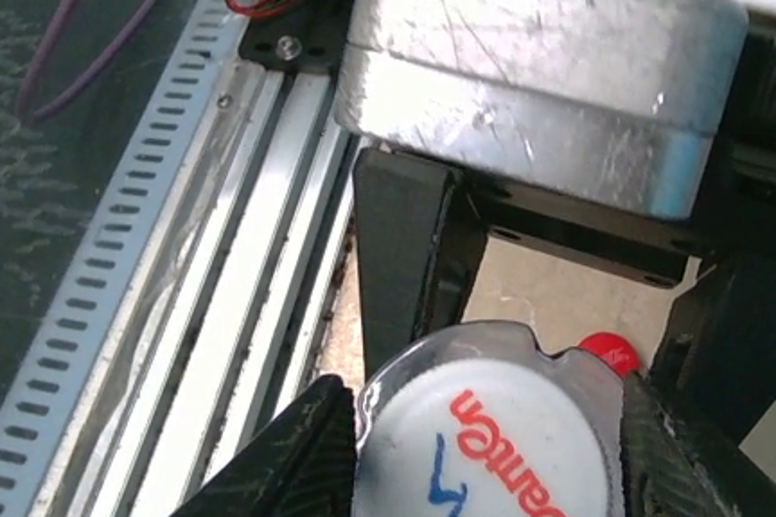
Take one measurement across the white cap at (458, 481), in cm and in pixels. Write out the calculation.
Real span ~ 3.0 cm
Edge pixels: (358, 481), (609, 481)
Span in the image = 609 - 358 = 251 px
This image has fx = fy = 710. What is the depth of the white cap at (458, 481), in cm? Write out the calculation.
Distance from the camera = focal length * real span / span in the image = 710 * 3.0 / 251 = 8.5 cm
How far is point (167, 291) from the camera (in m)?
0.365
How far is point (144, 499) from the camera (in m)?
0.317
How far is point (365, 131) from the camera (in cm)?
7.7
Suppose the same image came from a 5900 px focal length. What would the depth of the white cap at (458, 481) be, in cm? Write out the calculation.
Distance from the camera = focal length * real span / span in the image = 5900 * 3.0 / 251 = 70.5 cm
